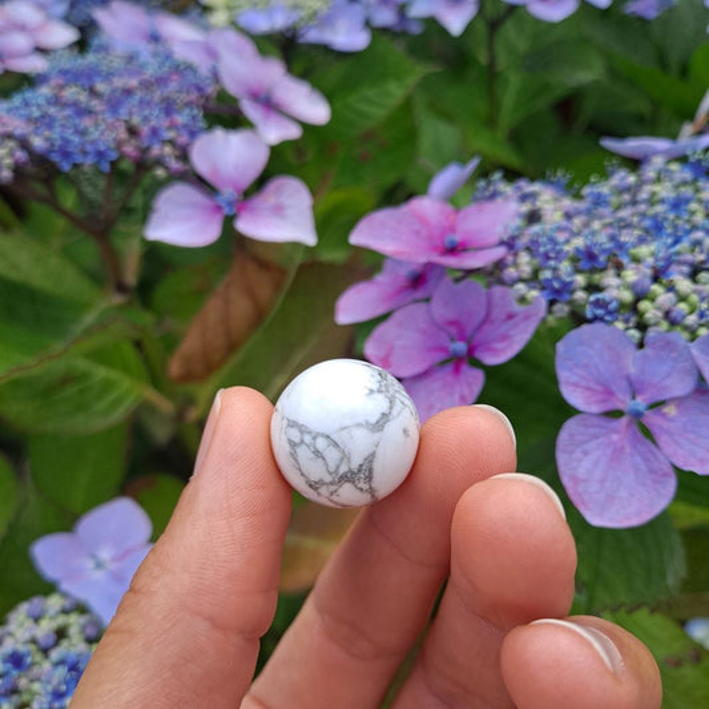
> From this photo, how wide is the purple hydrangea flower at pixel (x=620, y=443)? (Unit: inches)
1.6 inches
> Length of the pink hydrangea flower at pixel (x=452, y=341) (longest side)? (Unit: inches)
1.6 inches
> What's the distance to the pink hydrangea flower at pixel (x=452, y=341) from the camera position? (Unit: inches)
11.3 inches
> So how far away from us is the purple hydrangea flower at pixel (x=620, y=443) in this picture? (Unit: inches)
10.2 inches
